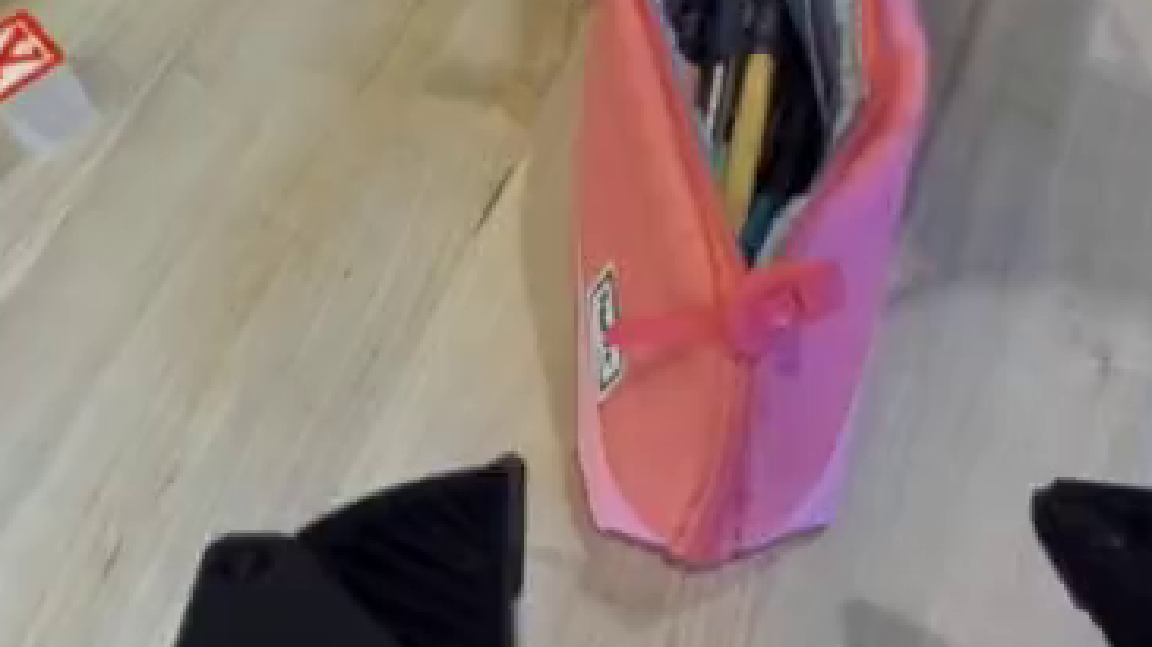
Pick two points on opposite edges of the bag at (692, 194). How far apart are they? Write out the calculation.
True span ≈ 9.2 cm
Edges: (578, 179), (897, 221)
Span in the image = sqrt((897 - 578)^2 + (221 - 179)^2) = 322 px
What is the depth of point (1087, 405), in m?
0.37
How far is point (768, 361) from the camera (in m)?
0.29
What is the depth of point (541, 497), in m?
0.36
